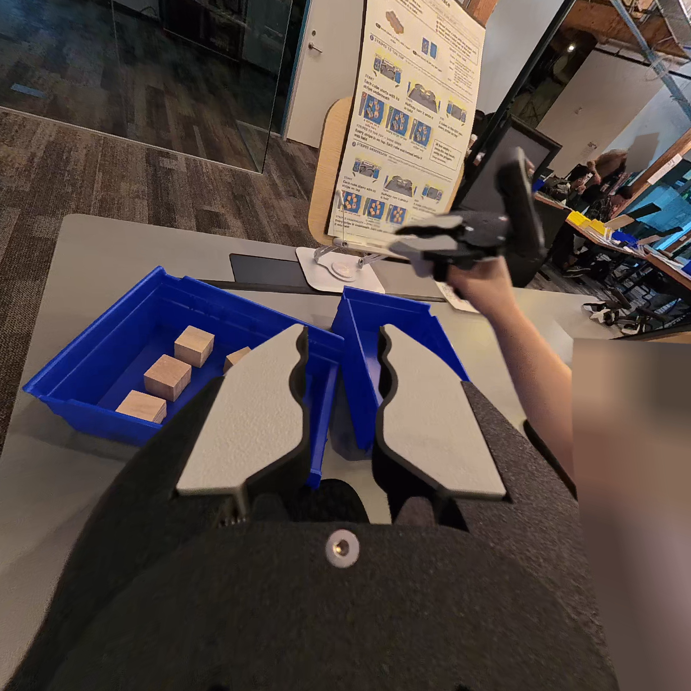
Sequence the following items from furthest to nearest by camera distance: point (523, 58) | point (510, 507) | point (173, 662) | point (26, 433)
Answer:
point (523, 58) → point (26, 433) → point (510, 507) → point (173, 662)

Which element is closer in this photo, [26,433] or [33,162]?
[26,433]

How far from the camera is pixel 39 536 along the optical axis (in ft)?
0.881

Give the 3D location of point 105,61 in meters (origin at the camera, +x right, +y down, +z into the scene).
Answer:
(-2.466, -2.917, 2.976)

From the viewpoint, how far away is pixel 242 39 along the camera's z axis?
4.189 metres

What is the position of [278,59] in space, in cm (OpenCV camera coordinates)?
(-92.8, -397.3, 402.8)

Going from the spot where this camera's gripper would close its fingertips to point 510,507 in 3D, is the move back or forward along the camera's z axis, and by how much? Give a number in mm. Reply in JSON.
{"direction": "back", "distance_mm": 84}

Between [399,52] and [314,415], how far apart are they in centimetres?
61.0

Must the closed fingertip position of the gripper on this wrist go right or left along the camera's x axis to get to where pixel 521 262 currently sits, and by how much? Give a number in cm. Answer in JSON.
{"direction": "right", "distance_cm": 92.4}

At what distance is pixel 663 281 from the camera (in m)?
1.725

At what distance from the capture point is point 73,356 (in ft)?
0.958

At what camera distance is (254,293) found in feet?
1.927

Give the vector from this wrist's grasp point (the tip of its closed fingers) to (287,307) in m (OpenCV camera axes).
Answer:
(-0.119, -0.070, 0.454)

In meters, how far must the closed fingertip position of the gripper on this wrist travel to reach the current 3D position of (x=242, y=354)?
0.327

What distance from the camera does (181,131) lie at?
8.594 ft

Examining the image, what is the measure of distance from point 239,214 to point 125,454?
6.999ft

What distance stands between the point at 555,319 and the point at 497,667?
1.551 meters

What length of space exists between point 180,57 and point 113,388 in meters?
5.868

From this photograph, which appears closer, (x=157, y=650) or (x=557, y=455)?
(x=157, y=650)

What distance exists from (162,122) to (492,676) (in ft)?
11.951

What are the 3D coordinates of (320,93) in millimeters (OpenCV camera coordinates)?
(-297, -2955, 3393)

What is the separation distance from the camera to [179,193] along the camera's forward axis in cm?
197.7

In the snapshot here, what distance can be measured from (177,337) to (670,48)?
798.7 cm

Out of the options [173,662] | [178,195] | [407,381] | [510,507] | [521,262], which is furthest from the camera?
[178,195]

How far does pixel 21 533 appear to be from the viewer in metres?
0.266

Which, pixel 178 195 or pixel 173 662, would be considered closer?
pixel 173 662

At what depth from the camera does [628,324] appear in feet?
5.029
